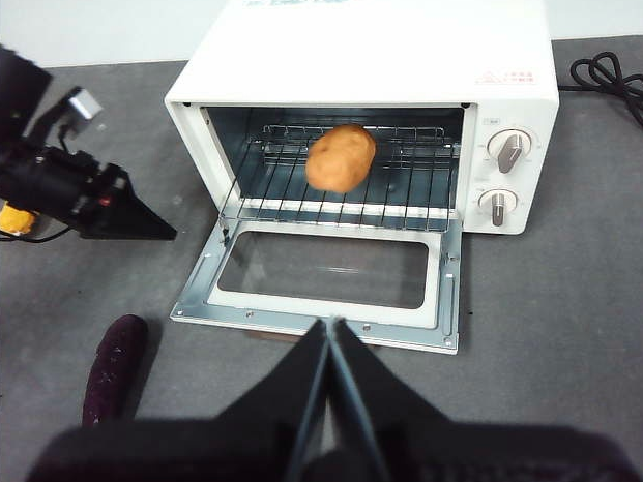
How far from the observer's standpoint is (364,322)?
46.1cm

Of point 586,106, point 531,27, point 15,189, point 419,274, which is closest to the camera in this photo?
point 15,189

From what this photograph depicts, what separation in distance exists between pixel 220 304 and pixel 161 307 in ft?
0.333

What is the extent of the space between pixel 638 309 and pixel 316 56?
1.364ft

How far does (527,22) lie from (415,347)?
1.099ft

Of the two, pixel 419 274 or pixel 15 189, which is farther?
pixel 419 274

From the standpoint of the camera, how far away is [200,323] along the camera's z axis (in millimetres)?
488

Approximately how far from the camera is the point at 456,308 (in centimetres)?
45.2

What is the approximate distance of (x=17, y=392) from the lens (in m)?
0.510

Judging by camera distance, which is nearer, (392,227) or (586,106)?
(392,227)

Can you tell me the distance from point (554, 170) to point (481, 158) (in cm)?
22.2

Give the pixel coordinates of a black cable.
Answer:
(615, 80)

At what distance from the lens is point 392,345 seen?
0.443 metres

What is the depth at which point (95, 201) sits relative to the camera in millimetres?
454

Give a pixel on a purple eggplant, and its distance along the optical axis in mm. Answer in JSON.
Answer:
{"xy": [113, 370], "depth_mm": 467}

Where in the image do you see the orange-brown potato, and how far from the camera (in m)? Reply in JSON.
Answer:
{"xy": [341, 157], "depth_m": 0.478}

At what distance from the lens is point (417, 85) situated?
41.5 centimetres

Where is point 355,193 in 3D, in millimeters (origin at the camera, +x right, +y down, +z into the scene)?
(42, -58, 567)

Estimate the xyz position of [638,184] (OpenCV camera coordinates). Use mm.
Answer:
(391, -70, 569)

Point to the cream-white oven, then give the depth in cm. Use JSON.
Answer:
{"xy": [387, 55], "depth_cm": 45.2}

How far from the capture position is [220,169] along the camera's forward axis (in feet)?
1.742
